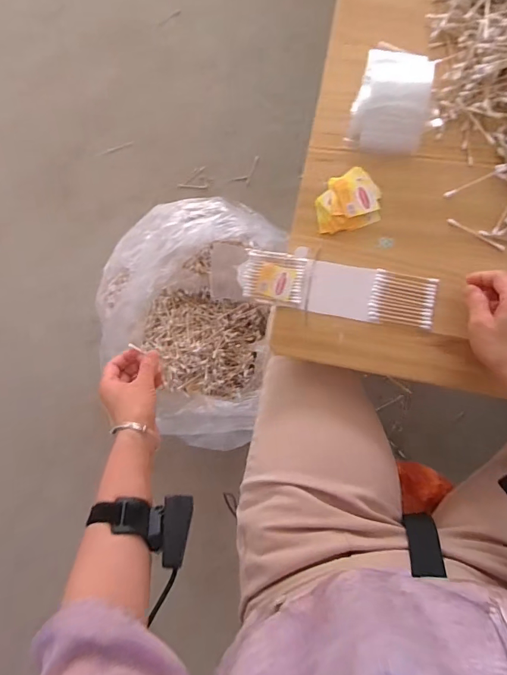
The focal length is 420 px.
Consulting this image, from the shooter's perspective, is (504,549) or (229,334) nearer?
(504,549)

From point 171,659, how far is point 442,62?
2.143ft

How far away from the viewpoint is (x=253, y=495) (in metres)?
0.491

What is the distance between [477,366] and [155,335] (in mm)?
607

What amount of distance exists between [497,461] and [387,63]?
46.5 centimetres

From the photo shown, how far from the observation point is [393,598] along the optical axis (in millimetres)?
283

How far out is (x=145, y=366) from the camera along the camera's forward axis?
0.504 m

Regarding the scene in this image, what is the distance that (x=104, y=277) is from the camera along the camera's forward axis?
3.015 ft

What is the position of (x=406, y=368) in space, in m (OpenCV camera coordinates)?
(0.164, 0.034, 0.453)

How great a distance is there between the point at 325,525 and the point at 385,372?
6.78 inches

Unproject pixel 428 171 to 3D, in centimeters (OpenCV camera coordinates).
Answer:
(19.7, -18.8, 47.6)

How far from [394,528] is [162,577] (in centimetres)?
65.1

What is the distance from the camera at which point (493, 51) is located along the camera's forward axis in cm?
45.8

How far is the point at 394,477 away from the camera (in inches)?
19.06

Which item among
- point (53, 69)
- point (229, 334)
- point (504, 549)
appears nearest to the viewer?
point (504, 549)

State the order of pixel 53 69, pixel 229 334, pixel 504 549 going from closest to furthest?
pixel 504 549, pixel 229 334, pixel 53 69

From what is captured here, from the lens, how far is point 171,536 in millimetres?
422

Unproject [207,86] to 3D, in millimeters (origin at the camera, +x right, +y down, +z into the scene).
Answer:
(-107, -583, 978)

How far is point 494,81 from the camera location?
0.460m

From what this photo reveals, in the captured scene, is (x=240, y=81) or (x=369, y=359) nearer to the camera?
(x=369, y=359)

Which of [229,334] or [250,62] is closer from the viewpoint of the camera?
[229,334]

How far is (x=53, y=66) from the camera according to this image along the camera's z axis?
38.42 inches

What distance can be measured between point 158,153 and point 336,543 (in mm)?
894
